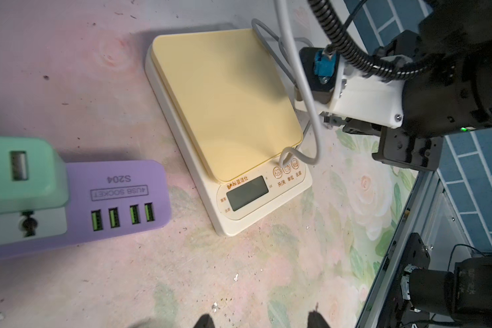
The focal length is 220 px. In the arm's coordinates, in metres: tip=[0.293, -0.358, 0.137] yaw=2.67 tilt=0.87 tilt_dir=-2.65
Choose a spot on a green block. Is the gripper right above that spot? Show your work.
Green block: pixel (7, 173)
Spot straight below the gripper: (181, 278)
Gap right in the image ≈ -0.095 m
Gap up in the image ≈ 0.057 m
Image right, in the arm's axes = (cos(yaw), sin(yaw)) = (cos(2.67), sin(2.67)) = (-0.891, 0.454)
Image up, in the arm's axes = (-sin(yaw), cos(yaw)) = (-0.454, -0.891)
Move = gap right × image right + gap up × image up = -0.095 × (-0.891, 0.454) + 0.057 × (-0.454, -0.891) = (0.059, -0.094) m
Target = tip + move = (0.293, -0.358) + (0.059, -0.094) = (0.352, -0.452) m
Distance to move = √(0.059² + (-0.094)²) = 0.111 m
Lined up (within 0.02 m)? 0.111 ≥ 0.02, so no
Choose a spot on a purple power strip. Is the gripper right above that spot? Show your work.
Purple power strip: pixel (107, 186)
Spot straight below the gripper: (181, 278)
Gap right in the image ≈ -0.062 m
Gap up in the image ≈ 0.064 m
Image right, in the arm's axes = (cos(yaw), sin(yaw)) = (cos(2.67), sin(2.67)) = (-0.891, 0.454)
Image up, in the arm's axes = (-sin(yaw), cos(yaw)) = (-0.454, -0.891)
Move = gap right × image right + gap up × image up = -0.062 × (-0.891, 0.454) + 0.064 × (-0.454, -0.891) = (0.026, -0.085) m
Target = tip + move = (0.293, -0.358) + (0.026, -0.085) = (0.319, -0.443) m
Distance to move = √(0.026² + (-0.085)²) = 0.089 m
Lined up (within 0.02 m)? 0.089 ≥ 0.02, so no
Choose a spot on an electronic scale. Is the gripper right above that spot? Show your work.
Electronic scale: pixel (212, 75)
Spot straight below the gripper: (181, 278)
Gap right in the image ≈ 0.005 m
Gap up in the image ≈ 0.166 m
Image right, in the arm's axes = (cos(yaw), sin(yaw)) = (cos(2.67), sin(2.67)) = (-0.891, 0.454)
Image up, in the arm's axes = (-sin(yaw), cos(yaw)) = (-0.454, -0.891)
Move = gap right × image right + gap up × image up = 0.005 × (-0.891, 0.454) + 0.166 × (-0.454, -0.891) = (-0.080, -0.146) m
Target = tip + move = (0.293, -0.358) + (-0.080, -0.146) = (0.213, -0.504) m
Distance to move = √((-0.080)² + (-0.146)²) = 0.166 m
Lined up (within 0.02 m)? 0.166 ≥ 0.02, so no
